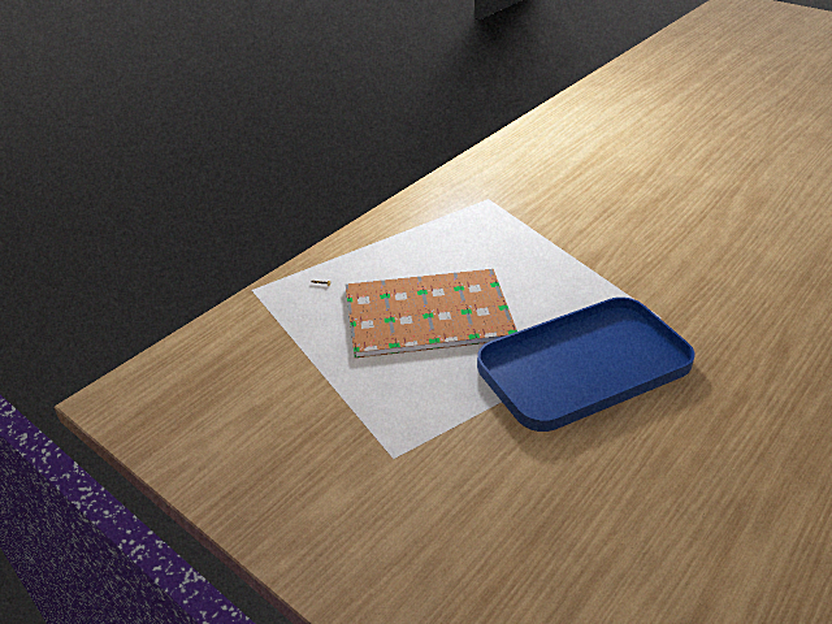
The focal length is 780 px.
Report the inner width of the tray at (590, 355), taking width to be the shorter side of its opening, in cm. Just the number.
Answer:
14.0
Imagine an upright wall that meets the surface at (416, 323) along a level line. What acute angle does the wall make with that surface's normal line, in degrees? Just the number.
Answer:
0
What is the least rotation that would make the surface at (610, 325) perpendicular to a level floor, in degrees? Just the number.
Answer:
90
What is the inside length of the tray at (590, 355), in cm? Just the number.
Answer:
23.9
